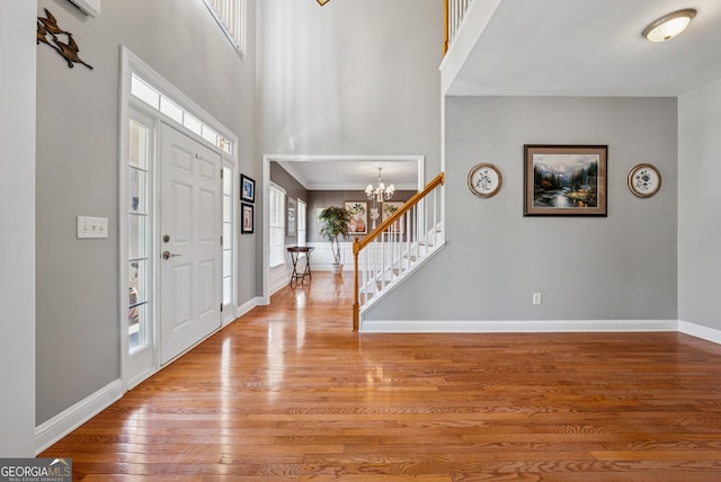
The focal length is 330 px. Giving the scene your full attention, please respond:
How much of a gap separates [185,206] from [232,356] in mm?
1379

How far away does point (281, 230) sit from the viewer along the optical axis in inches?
278

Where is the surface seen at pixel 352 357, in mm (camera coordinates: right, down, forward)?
(-73, 1002, 2857)

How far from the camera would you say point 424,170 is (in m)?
4.76

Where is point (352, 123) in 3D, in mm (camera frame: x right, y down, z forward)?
(-121, -1684, 4758)

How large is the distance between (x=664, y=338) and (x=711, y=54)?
2.59m

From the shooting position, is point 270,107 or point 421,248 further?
point 270,107

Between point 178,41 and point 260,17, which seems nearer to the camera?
point 178,41

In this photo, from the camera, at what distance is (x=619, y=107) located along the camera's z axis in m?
3.53

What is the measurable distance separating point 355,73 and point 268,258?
9.75 ft

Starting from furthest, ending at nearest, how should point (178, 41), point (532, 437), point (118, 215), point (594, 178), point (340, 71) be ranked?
point (340, 71) > point (594, 178) > point (178, 41) > point (118, 215) > point (532, 437)

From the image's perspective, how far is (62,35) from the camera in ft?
5.67

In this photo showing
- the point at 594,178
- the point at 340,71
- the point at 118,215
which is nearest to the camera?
the point at 118,215

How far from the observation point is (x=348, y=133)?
15.6 ft

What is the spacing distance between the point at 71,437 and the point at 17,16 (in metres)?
1.92

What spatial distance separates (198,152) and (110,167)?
116 cm

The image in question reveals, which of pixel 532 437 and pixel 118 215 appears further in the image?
pixel 118 215

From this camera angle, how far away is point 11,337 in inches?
45.7

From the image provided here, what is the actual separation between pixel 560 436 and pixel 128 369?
267 cm

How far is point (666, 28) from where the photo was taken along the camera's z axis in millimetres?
2271

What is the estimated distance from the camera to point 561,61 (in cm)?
284

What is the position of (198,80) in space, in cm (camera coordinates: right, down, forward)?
(-154, -152, 316)

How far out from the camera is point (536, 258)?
3.56 m
